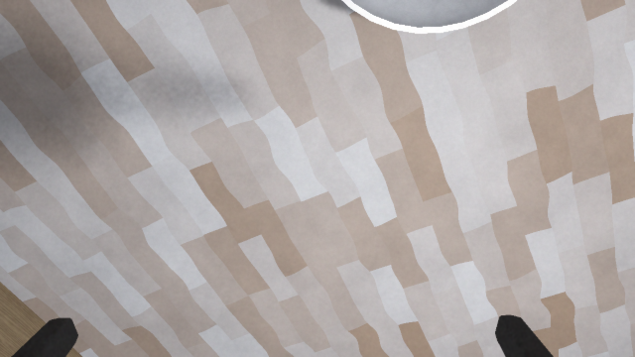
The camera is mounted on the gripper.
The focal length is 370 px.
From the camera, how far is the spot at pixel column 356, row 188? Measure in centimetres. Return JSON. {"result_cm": 33.4}
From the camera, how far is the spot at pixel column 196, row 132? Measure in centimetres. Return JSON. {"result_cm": 31.1}
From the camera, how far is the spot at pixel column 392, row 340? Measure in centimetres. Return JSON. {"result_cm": 42.1}
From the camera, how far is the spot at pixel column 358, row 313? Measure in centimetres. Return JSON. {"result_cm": 40.3}
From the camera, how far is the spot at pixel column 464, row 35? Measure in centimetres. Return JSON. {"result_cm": 27.5}
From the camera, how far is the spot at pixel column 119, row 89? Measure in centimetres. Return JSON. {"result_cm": 29.6}
